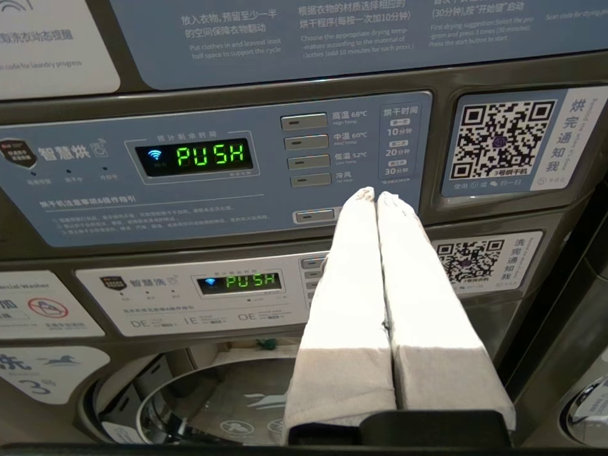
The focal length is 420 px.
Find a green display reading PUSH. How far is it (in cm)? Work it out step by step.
Position in the image: (208, 156)
Edges: (140, 162), (250, 153)
Size in the image = sqrt((250 - 140)^2 + (162 - 153)^2) = 110 px
Real size: about 6.9 cm
Depth = focal length * real size / size in the image = 420 * 6.9 / 110 = 26.3 cm
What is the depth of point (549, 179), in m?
0.316
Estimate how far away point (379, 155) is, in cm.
27.1
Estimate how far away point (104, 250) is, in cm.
31.9
